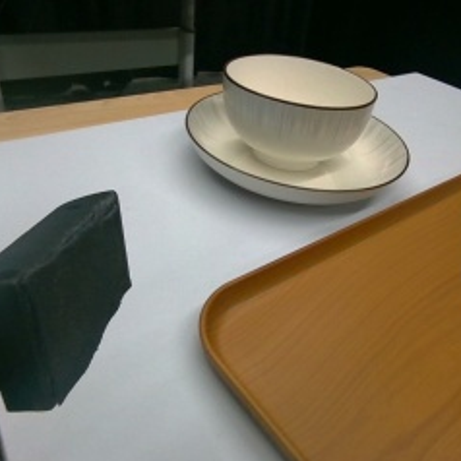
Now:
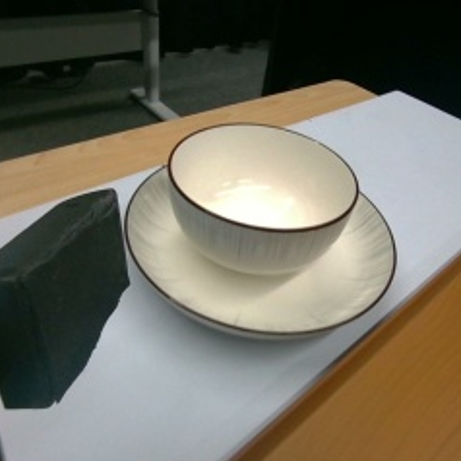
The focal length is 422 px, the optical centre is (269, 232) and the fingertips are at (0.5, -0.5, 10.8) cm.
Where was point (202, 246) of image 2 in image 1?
[249, 137]
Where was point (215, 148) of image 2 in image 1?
[260, 70]
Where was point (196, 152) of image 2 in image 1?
[245, 70]
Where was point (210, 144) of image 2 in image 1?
[258, 64]
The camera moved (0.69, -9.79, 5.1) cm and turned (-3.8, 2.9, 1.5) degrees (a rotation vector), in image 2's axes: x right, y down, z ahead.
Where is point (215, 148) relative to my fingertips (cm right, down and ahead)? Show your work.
Match in image 1: (260, 70)
Lens distortion: small
Without the rotation = (260, 70) rotated by (3.8, -2.9, -1.5) degrees = (233, 37)
Shift in y = 37 − 148 = -111 px
Pixels from centre = 37 − 232 = -195 px
Depth = (focal length × move down − pixels from centre × move ahead) / shift = (422 × (-9.79) − (-195) × 5.1) / (-111) = (-4131.38 − (-994.5)) / (-111) = -3136.88 / (-111) = 28.3 cm
Right of the camera = (x − centre x) × depth / focal length = (215 − 269) × 28.3 / 422 = -3.6 cm
Down from the camera = (y − centre y) × depth / focal length = (148 − 232) × 28.3 / 422 = -5.6 cm
From the fingertips = (right, down, depth) − fingertips = (-3.6, -5.6, 28.3) − (0.5, -0.5, 10.8) = (-4.1, -5.1, 17.5) cm
Between the fingers? no
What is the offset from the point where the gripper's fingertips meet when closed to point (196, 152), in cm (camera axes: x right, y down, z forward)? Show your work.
Match in image 1: (245, 70)
Lens distortion: small
Without the rotation = (245, 70) rotated by (3.8, -2.9, -1.5) degrees = (218, 37)
Shift in y = 37 − 152 = -115 px
Pixels from centre = 37 − 232 = -195 px
Depth = (focal length × move down − pixels from centre × move ahead) / shift = (422 × (-9.79) − (-195) × 5.1) / (-115) = (-4131.38 − (-994.5)) / (-115) = -3136.88 / (-115) = 27.3 cm
Right of the camera = (x − centre x) × depth / focal length = (196 − 269) × 27.3 / 422 = -4.7 cm
Down from the camera = (y − centre y) × depth / focal length = (152 − 232) × 27.3 / 422 = -5.2 cm
From the fingertips = (right, down, depth) − fingertips = (-4.7, -5.2, 27.3) − (0.5, -0.5, 10.8) = (-5.2, -4.7, 16.5) cm
Between the fingers? no
